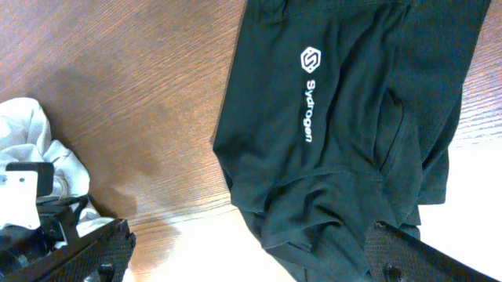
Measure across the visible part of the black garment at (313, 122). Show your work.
Real size ~ 22.7 cm
Edges: (224, 102), (446, 152)
Size in pixels = sqrt((446 - 224)**2 + (152 - 102)**2) = 228 px
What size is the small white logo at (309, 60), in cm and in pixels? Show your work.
Real size ~ 2.2 cm
Edges: (302, 67), (319, 51)
Size in pixels = sqrt((319 - 302)**2 + (67 - 51)**2) = 23 px
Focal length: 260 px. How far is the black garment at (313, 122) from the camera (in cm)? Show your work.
Depth = focal length * real size / size in pixels = 260 * 22.7 / 228 = 25.9 cm
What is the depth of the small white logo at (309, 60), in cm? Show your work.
Depth = focal length * real size / size in pixels = 260 * 2.2 / 23 = 24.9 cm
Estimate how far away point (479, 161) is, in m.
0.24
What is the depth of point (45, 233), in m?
0.30
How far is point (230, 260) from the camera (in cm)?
36.1
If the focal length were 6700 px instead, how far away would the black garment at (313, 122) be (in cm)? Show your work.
Depth = focal length * real size / size in pixels = 6700 * 22.7 / 228 = 667.1 cm
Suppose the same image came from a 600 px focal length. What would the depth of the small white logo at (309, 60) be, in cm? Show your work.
Depth = focal length * real size / size in pixels = 600 * 2.2 / 23 = 57.4 cm
